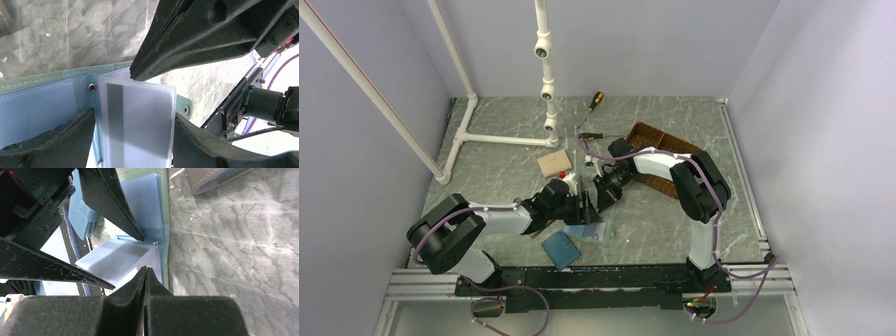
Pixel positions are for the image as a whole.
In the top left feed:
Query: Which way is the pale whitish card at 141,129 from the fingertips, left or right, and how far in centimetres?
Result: Right: 0.9 centimetres
